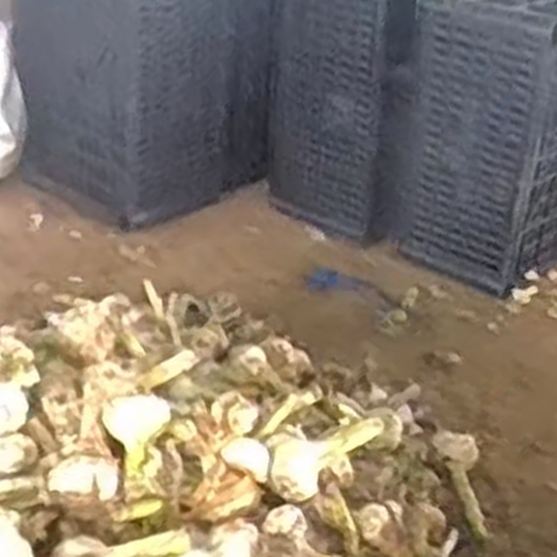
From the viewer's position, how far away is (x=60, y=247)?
1642 millimetres

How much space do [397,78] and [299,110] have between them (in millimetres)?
200

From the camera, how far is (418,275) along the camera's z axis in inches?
66.29

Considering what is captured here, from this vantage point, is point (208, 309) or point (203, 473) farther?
point (208, 309)

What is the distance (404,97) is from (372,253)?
287mm

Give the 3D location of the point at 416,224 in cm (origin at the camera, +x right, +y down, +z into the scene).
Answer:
(23.7, -9.3, 171.1)

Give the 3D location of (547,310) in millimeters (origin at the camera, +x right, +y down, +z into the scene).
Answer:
(449, 53, 1642)

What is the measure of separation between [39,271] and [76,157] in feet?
0.987

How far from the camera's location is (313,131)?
176.5 cm

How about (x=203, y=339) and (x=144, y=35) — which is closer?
(x=203, y=339)

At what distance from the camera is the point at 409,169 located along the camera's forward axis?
1.680m

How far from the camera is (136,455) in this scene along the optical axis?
858 millimetres

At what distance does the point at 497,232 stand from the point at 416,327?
0.225m

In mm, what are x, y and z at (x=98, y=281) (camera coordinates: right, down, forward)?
(-285, 5, 1585)

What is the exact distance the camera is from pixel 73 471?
2.706ft

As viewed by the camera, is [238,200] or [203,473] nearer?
[203,473]

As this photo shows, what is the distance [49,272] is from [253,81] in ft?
1.581

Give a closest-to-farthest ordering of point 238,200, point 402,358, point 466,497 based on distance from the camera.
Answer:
point 466,497
point 402,358
point 238,200

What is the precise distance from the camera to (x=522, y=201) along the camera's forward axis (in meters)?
1.585

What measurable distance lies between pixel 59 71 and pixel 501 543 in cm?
111.4

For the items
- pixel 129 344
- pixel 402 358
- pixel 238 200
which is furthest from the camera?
pixel 238 200

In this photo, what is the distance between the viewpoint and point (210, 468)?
86.6 centimetres

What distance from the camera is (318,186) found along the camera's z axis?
1.807 meters
